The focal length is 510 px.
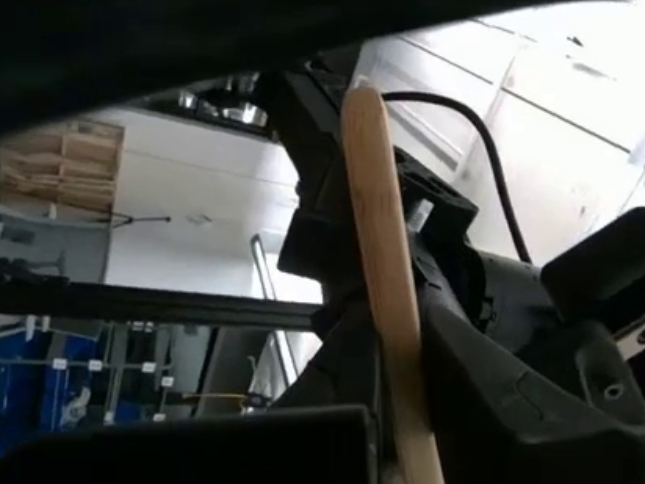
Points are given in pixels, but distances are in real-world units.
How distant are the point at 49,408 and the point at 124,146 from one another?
2424 mm

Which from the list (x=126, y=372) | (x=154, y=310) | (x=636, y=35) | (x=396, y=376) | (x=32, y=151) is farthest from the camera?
(x=126, y=372)

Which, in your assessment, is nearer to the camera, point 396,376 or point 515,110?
point 396,376

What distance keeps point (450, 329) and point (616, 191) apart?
202.4cm

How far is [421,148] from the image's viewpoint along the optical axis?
3879 millimetres

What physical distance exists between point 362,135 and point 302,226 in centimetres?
17.3

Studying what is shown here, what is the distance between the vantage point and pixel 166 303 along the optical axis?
671mm

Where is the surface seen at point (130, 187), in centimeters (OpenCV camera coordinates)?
(-175.6, -50.6, 485.6)

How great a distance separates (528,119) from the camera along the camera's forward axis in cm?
286.9

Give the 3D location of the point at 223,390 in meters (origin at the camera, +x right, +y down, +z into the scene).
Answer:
(-1.122, 1.701, 5.917)

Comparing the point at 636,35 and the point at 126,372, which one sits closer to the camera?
the point at 636,35

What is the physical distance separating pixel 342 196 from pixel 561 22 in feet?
9.725

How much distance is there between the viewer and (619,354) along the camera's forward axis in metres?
0.130

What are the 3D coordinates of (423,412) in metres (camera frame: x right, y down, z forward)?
(0.018, 0.031, 0.090)

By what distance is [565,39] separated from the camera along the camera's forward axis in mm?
2611

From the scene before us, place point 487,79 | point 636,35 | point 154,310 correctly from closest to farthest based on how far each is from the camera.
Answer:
point 154,310 < point 636,35 < point 487,79

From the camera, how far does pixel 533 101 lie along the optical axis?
2844mm

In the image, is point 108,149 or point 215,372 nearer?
point 108,149

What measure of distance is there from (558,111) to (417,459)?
9.670ft

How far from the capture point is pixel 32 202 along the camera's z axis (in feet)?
15.652

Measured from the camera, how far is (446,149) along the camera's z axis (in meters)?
3.587

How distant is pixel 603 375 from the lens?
129 mm

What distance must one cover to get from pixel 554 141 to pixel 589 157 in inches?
10.75
